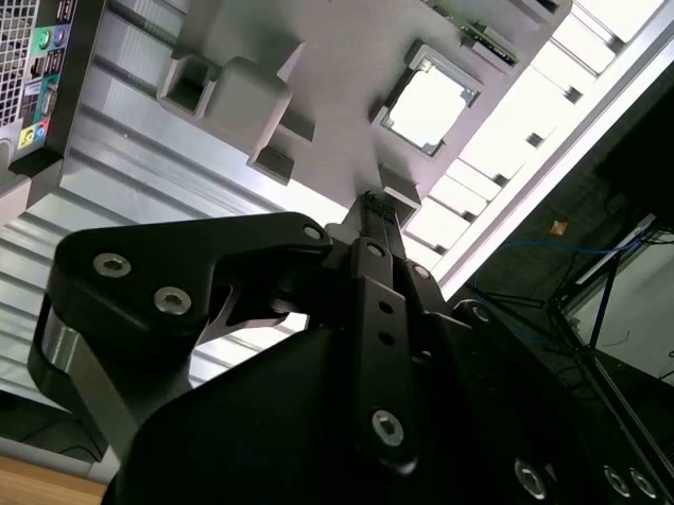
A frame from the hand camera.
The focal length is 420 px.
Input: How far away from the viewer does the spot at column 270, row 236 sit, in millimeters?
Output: 106 mm
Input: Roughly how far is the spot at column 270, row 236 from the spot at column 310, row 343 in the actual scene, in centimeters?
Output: 3.3 cm
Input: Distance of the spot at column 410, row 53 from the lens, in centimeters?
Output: 28.3 cm
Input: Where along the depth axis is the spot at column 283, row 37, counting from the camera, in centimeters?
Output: 27.7 cm
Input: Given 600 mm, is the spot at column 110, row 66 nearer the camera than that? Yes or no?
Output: yes
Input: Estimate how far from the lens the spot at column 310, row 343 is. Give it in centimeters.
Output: 8.5 cm
